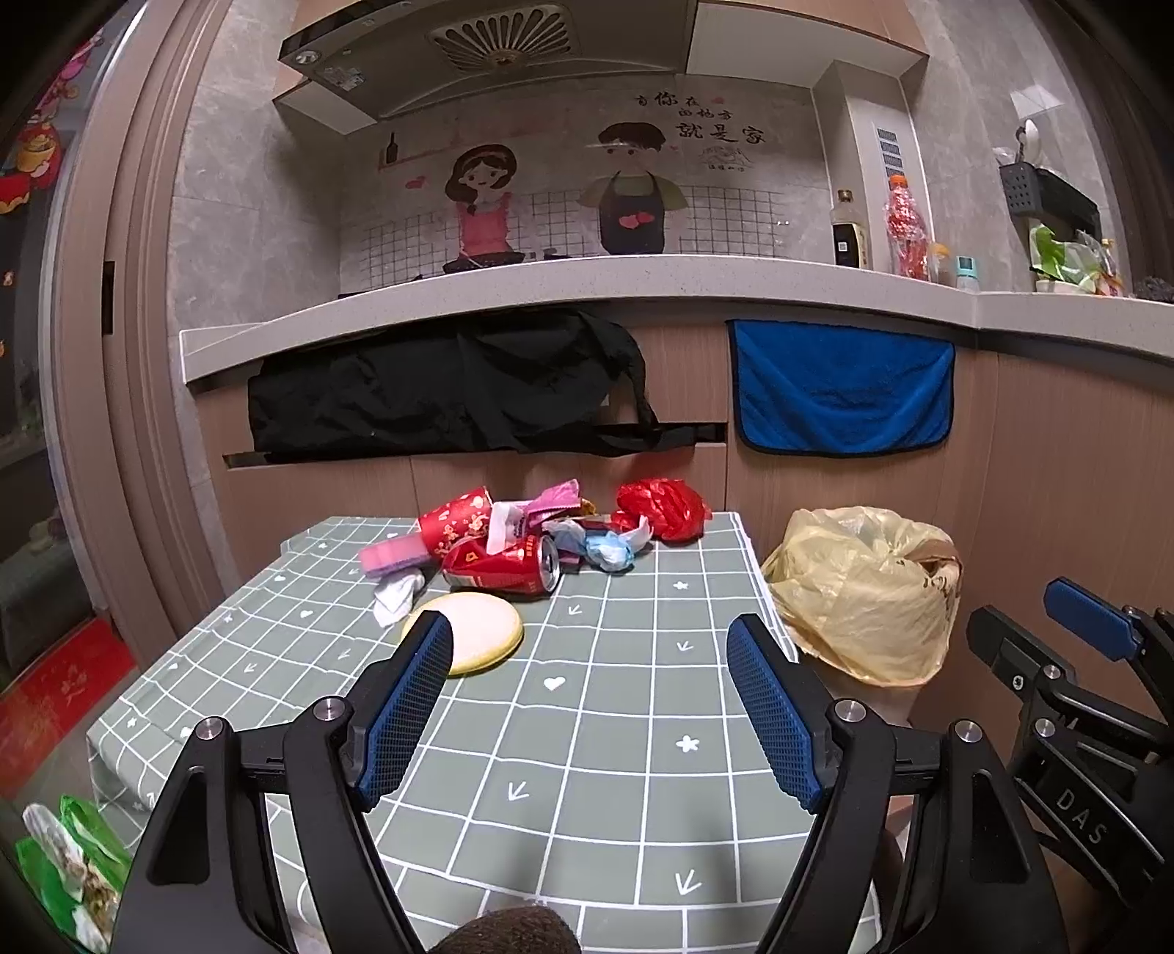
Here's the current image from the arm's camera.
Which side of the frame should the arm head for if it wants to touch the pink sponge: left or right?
left
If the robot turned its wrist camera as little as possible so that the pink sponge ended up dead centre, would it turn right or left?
left
